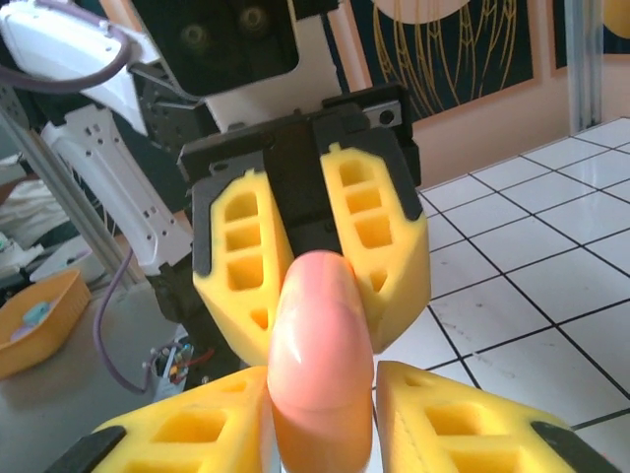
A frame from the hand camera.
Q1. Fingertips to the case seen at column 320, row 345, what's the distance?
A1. approx. 2.4cm

